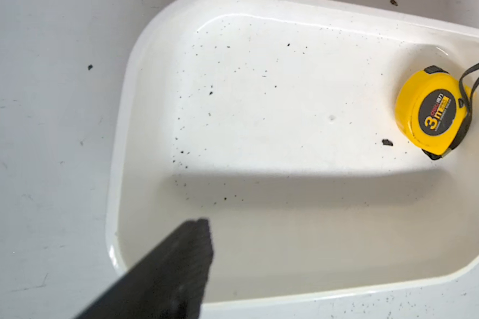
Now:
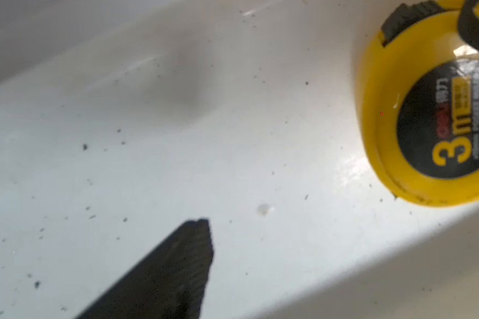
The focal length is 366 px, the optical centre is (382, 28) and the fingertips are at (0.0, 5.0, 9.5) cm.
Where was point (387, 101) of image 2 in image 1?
[421, 93]
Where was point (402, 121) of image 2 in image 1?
[423, 102]
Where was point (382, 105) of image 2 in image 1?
[418, 93]
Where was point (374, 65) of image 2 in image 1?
[419, 79]
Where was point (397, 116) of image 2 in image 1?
[422, 100]
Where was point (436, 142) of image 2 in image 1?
[428, 116]
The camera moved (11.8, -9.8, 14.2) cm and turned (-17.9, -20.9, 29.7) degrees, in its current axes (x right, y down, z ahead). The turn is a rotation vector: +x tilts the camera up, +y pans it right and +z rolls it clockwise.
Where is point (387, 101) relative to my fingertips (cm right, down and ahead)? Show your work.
In image 1: (421, 93)
Lens distortion: small
With the camera's turn undone = (421, 93) rotated by (17.9, 20.9, -29.7) degrees = (564, -87)
Disparity in y = -87 − 101 = -188 px
Pixels from centre = -87 − 28 = -115 px
Depth = (focal length × move down − pixels from centre × move ahead) ÷ disparity = (366 × (-9.8) − (-115) × 14.2) ÷ (-188) = (-3586.8 − (-1633)) ÷ (-188) = -1953.8 ÷ (-188) = 10.4 cm
Right of the camera ≈ 0.2 cm
Down from the camera ≈ 1.9 cm
Offset = (right, down, depth) − fingertips = (0.2, 1.9, 10.4) − (0.0, 5.0, 9.5) = (0.2, -3.1, 0.9) cm
Between the fingers? no
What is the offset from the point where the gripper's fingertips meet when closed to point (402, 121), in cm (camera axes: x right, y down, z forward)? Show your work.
In image 1: (423, 102)
Lens distortion: small
With the camera's turn undone = (423, 102) rotated by (17.9, 20.9, -29.7) degrees = (571, -79)
Disparity in y = -79 − 121 = -200 px
Pixels from centre = -79 − 28 = -107 px
Depth = (focal length × move down − pixels from centre × move ahead) ÷ disparity = (366 × (-9.8) − (-107) × 14.2) ÷ (-200) = (-3586.8 − (-1519.4)) ÷ (-200) = -2067.4 ÷ (-200) = 10.3 cm
Right of the camera = (x − centre x) × depth ÷ focal length = (402 − 382) × 10.3 ÷ 366 = 0.6 cm
Down from the camera = (y − centre y) × depth ÷ focal length = (121 − 28) × 10.3 ÷ 366 = 2.6 cm
Offset = (right, down, depth) − fingertips = (0.6, 2.6, 10.3) − (0.0, 5.0, 9.5) = (0.6, -2.4, 0.8) cm
Between the fingers? no
